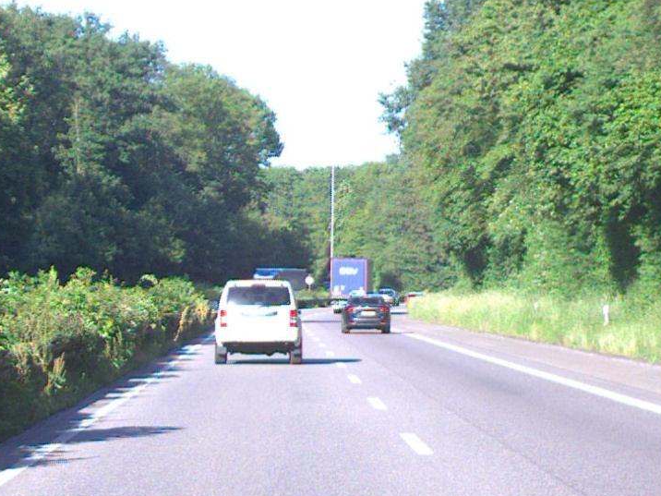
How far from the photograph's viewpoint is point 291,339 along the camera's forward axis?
64.7 meters

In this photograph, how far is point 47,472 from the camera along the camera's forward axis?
2753 cm

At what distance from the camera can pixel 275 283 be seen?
6491 cm

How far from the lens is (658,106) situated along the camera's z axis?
7526 centimetres

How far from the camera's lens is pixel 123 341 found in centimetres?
4992

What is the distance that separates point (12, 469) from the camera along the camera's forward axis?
27785 mm

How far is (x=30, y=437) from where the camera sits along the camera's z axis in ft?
103
